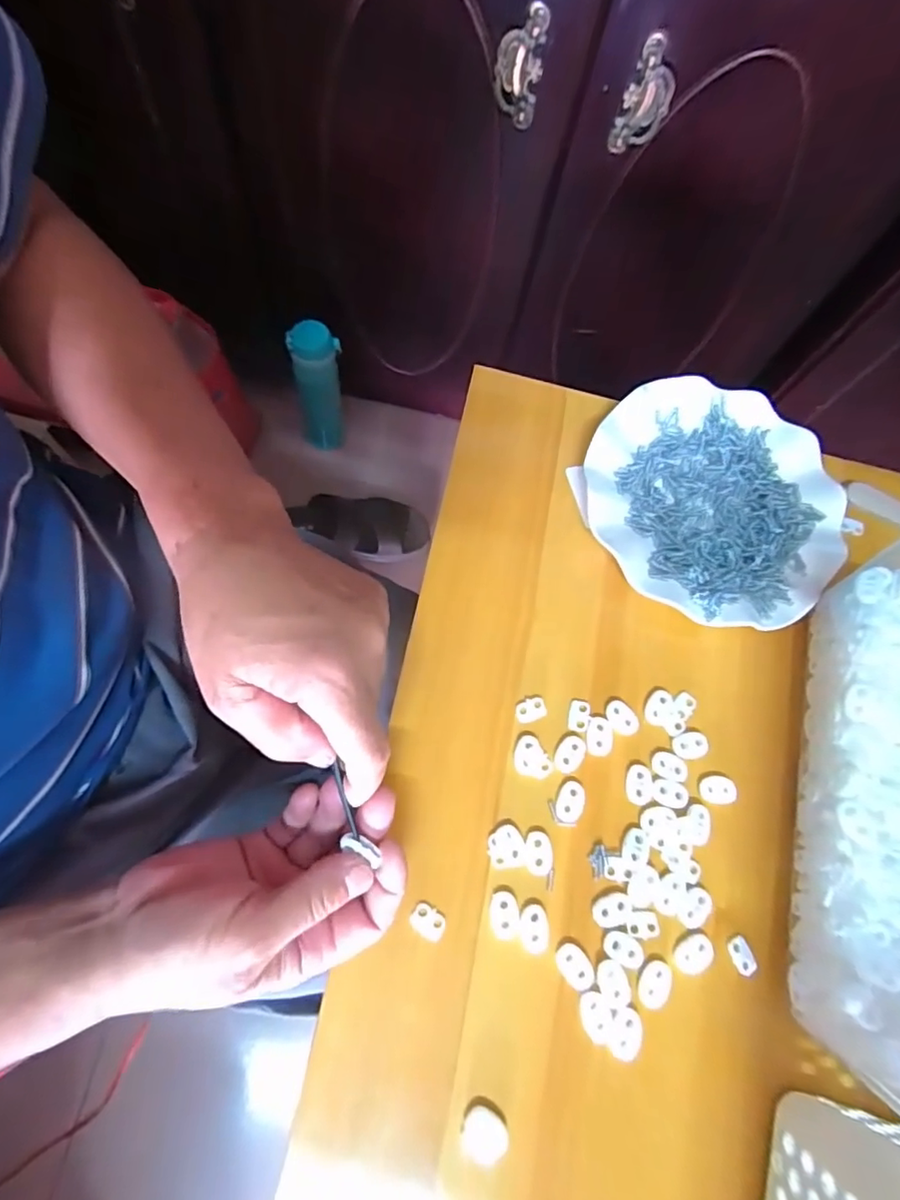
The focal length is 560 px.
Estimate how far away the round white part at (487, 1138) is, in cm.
28.1
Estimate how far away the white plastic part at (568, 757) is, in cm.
34.2
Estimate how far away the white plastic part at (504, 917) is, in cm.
31.1
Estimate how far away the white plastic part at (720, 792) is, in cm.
34.5
